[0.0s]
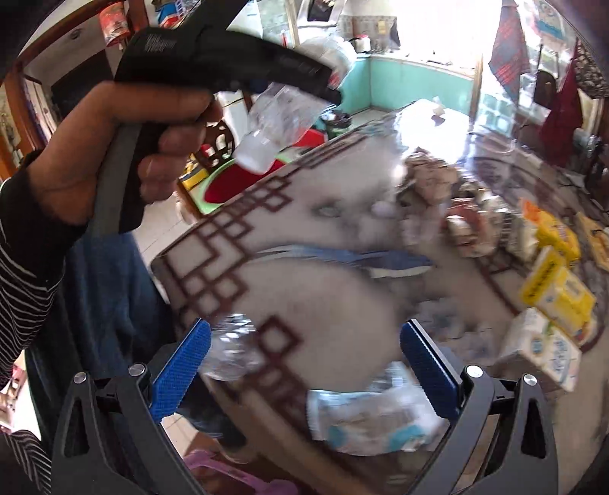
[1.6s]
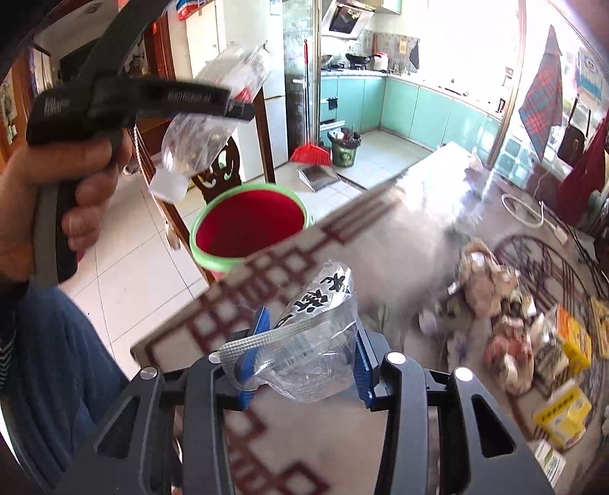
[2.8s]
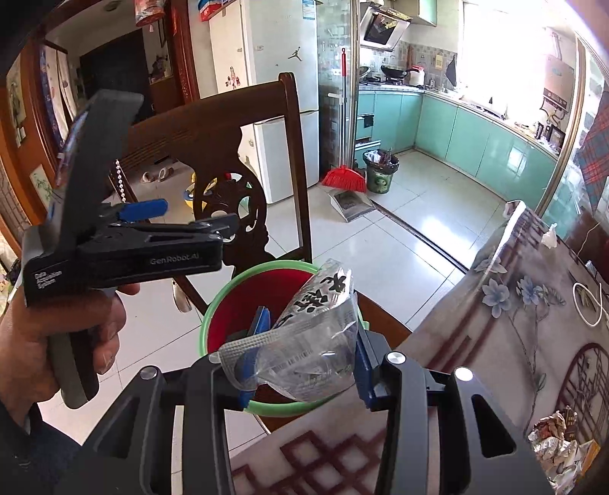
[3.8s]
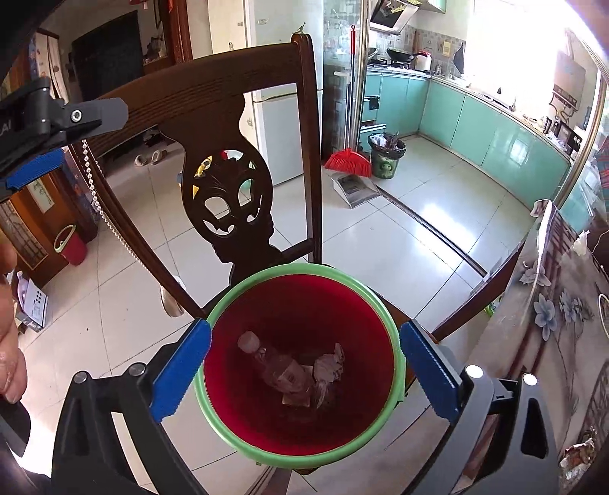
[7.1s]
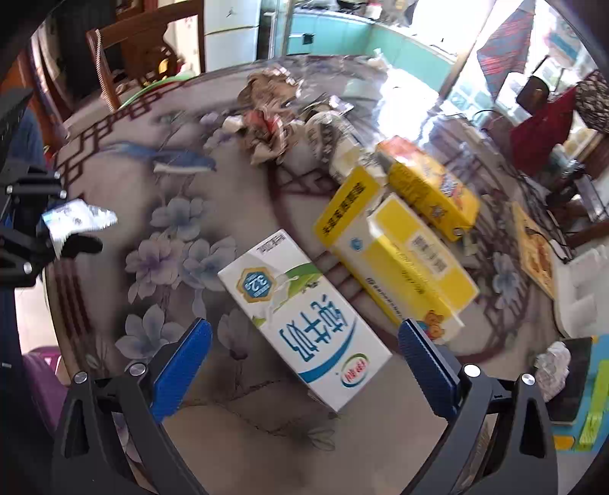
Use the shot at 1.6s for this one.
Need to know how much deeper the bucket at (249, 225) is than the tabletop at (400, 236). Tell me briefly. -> The bucket at (249, 225) is 26.0 centimeters farther back.
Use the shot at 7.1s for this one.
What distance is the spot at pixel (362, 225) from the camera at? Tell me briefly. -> It's 16.3 centimeters away.
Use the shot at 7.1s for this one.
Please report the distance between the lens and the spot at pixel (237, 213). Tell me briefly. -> Around 19.9 centimeters.
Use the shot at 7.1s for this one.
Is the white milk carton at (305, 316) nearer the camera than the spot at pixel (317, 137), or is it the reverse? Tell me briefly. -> The white milk carton at (305, 316) is closest.
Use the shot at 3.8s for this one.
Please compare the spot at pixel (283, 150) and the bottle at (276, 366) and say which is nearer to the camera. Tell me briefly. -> Pretty sure it's the bottle at (276, 366).
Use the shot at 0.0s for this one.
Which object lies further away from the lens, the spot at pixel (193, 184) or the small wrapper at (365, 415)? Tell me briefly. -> The spot at pixel (193, 184) is deeper.
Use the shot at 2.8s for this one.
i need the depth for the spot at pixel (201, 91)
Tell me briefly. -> It's 126.1 centimeters away.
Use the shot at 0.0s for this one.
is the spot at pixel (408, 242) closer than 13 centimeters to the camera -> no
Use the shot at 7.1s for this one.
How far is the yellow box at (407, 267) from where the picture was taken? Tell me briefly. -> Close to 15.7 centimeters.
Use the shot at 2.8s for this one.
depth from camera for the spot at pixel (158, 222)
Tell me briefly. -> 161.2 centimeters from the camera.
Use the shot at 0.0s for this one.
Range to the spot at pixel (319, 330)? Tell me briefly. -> I'd say 21.3 centimeters.
